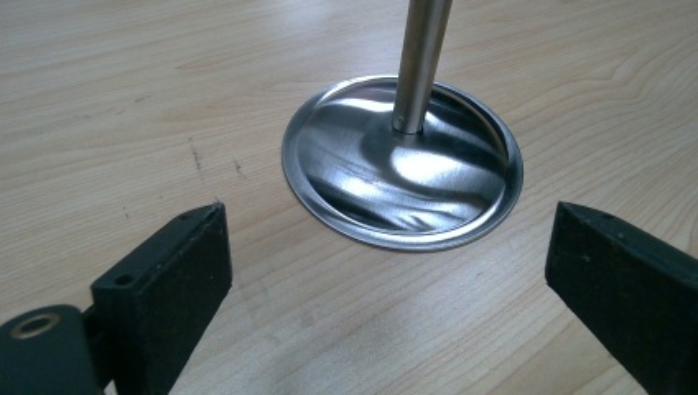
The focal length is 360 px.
> How far are the point at (395, 145) and the point at (206, 157) from each other?
a: 71 millimeters
b: 115 millimeters
b: 115 millimeters
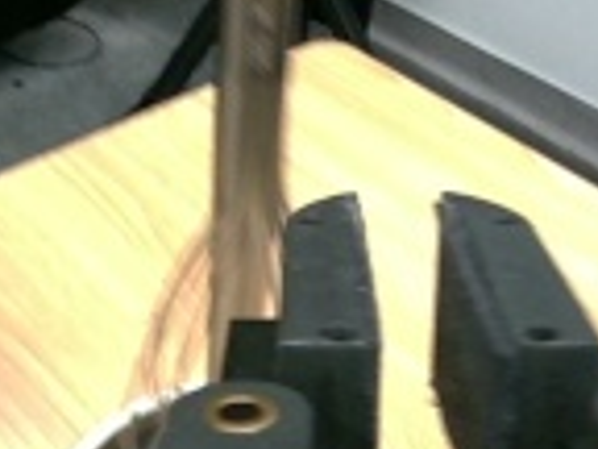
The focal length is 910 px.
> How far are the point at (22, 251) and the point at (14, 97) from each other?
a: 894 millimeters
b: 1293 millimeters
b: 1293 millimeters
